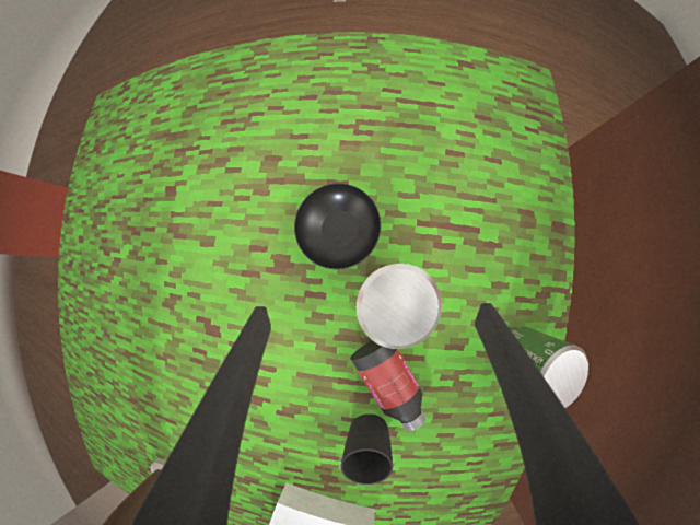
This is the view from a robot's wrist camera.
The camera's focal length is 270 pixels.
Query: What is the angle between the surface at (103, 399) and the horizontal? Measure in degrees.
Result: 0°
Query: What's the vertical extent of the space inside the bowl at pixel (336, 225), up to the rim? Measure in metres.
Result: 0.03 meters
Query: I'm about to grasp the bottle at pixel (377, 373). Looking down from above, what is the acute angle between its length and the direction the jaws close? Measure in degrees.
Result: 61°
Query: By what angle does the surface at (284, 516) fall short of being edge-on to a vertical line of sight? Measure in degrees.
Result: 90°
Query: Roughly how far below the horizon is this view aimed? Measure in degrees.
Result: 85°
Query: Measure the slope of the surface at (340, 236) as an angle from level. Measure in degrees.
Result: 0°
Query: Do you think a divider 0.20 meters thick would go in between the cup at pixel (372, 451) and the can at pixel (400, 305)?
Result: no
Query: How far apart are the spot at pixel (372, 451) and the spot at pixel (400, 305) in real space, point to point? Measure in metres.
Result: 0.23 meters
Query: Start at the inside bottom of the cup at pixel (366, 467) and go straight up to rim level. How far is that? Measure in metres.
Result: 0.08 meters
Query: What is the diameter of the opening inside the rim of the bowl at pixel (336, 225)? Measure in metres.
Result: 0.09 meters
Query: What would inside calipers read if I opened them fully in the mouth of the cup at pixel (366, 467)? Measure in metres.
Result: 0.05 meters
